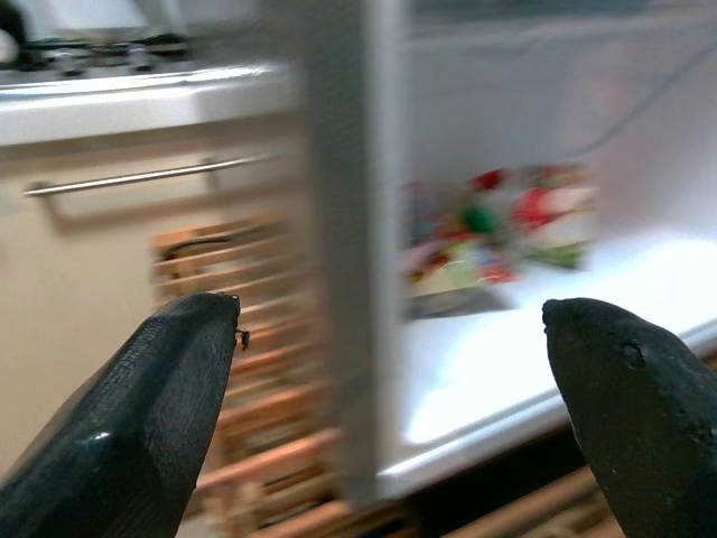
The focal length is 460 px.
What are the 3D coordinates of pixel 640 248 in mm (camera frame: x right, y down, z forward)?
(254, -14, 413)

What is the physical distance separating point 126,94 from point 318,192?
1.474 ft

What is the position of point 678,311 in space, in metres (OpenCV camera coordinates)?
(0.240, 0.036, 0.345)

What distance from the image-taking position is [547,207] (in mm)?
343

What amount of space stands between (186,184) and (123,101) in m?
0.111

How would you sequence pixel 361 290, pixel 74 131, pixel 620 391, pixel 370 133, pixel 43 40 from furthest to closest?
pixel 43 40 → pixel 74 131 → pixel 361 290 → pixel 370 133 → pixel 620 391

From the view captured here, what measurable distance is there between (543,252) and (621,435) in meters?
0.300

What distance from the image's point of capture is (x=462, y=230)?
34.5 cm

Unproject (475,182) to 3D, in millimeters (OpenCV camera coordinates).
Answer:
(91, -65, 361)

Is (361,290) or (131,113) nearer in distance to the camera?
(361,290)

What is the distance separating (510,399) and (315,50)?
0.217m

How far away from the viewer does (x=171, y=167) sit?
54.5 cm

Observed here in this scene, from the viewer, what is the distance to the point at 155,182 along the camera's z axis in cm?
54.3

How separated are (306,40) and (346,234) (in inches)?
2.57

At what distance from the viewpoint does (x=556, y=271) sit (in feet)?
1.211

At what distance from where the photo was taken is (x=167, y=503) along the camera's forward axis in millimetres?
68

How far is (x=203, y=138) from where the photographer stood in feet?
1.775

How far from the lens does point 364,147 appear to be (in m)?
0.144

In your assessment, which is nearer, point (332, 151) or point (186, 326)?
point (186, 326)

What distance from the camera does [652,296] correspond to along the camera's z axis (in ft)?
1.178

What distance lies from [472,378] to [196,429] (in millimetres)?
225

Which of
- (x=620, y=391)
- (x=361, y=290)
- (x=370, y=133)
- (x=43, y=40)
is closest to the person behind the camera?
(x=620, y=391)

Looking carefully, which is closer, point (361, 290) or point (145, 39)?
point (361, 290)
